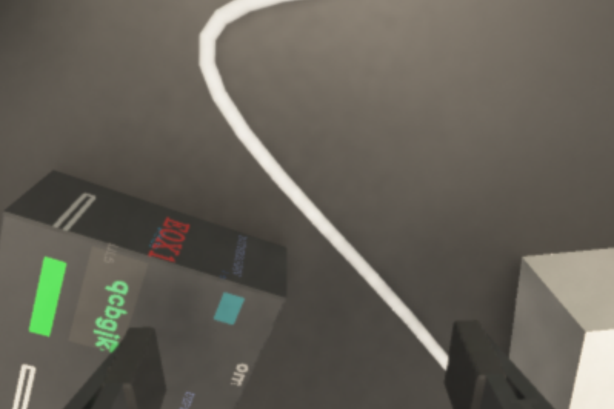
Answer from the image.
1. In its own camera frame, must the tool tip rise or drop to point straight at the surface at (x=57, y=371)?
down
2. The box @ (x=110, y=283) sideways from the fingers: how far? Roughly is fine.
6 centimeters to the left
3. In a straight line, how far is the surface at (x=427, y=186) from the fingertips? Roughly is fine.
~9 centimeters
4. How far in front of the tool tip does the box @ (x=110, y=283) sit along the gripper's axis, ignoring sideways offset? Roughly is fine.
~4 centimeters
5. How far forward along the approach axis does the surface at (x=57, y=371) sit relative to the gripper's fingertips? Roughly is fine.
~4 centimeters
6. How far across, left or right, is the surface at (x=57, y=371) from the jaws? Roughly is fine.
8 centimeters to the left
